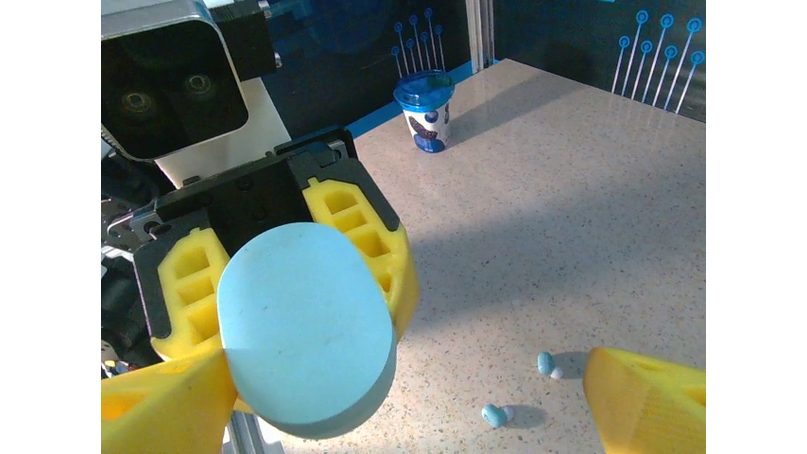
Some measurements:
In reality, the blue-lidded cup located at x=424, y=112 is seventy-eight millimetres wide.
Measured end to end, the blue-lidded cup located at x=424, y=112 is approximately one hundred twenty-two millimetres.
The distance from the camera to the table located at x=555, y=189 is five hundred sixteen millimetres.
